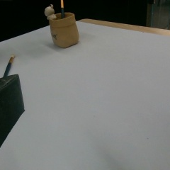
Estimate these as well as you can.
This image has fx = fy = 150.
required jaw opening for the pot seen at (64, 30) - 2.8 inches
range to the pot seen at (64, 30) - 15.6 inches
